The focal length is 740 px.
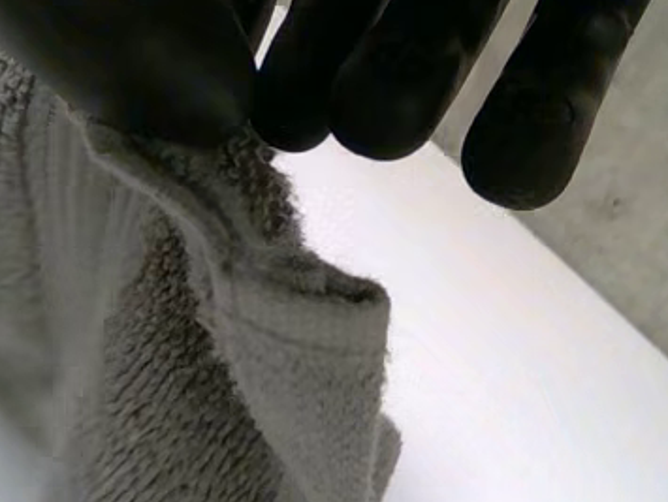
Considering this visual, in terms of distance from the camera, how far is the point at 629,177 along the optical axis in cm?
69.8

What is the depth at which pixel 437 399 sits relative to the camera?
1.684 feet

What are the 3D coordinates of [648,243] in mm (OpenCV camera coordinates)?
(287, -8, 698)

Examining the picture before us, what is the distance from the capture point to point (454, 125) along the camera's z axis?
31.02 inches

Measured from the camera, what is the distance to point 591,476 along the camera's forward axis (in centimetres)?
53.0

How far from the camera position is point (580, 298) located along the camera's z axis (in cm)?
70.5

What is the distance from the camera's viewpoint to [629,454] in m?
0.568

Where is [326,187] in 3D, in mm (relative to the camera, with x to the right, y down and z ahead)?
(-7, -54, 623)

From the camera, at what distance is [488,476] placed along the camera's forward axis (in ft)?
1.595

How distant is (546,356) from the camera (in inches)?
24.02

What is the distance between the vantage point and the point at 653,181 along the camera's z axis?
26.99 inches

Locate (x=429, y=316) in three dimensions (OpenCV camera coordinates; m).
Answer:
(0.072, 0.049, 0.570)
